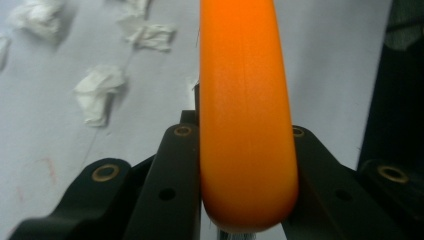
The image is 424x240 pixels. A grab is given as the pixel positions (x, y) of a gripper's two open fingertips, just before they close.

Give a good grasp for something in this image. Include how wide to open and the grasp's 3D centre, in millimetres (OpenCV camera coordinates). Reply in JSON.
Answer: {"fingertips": [[66, 85], [136, 99]], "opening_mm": 51, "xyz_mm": [-81, -20, 160]}

